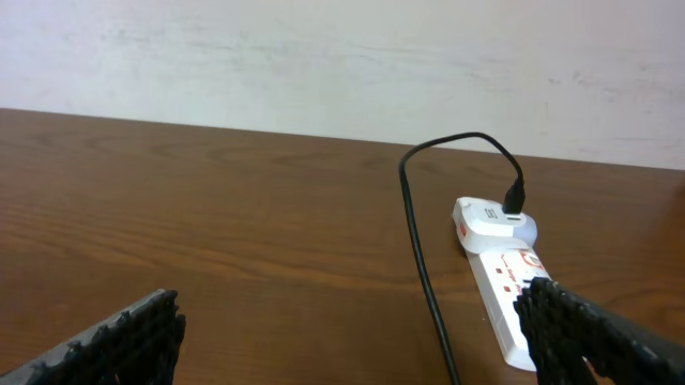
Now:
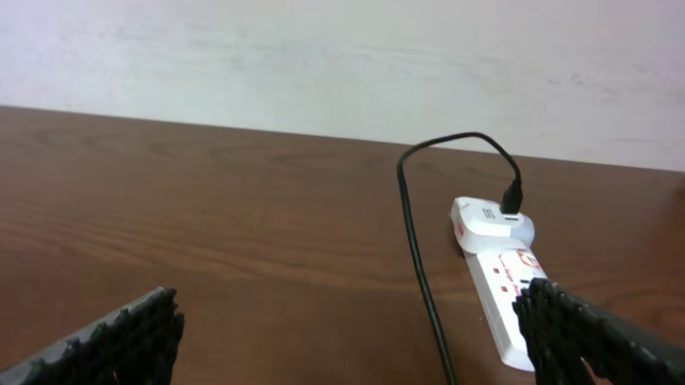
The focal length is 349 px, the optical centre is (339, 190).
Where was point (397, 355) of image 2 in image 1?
[401, 356]
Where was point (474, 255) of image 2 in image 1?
[477, 255]
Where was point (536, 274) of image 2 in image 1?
[539, 273]
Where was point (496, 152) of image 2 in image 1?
[497, 152]
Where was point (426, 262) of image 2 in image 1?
[428, 262]
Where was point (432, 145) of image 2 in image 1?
[434, 146]
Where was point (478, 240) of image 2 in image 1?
[481, 240]
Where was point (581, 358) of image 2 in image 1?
on the gripper
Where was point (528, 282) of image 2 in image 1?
[529, 282]
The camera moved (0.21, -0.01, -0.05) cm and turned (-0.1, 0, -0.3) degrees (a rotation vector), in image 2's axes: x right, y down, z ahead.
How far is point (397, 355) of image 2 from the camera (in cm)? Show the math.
Match in image 1: (401, 356)
Lens distortion: small
With the camera's turn undone = (401, 356) rotated by (0.1, 0, 0.3) degrees = (400, 356)
Disparity in x = 400 - 397 = 3 px, too small to triangulate
Depth ≈ 26.5 cm
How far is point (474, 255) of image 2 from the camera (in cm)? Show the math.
Match in image 1: (477, 255)
Lens distortion: small
With the camera's turn undone = (477, 255) rotated by (0.1, 0, 0.3) degrees = (477, 255)
Disparity in x = 477 - 474 = 3 px, too small to triangulate
Depth ≈ 33.9 cm
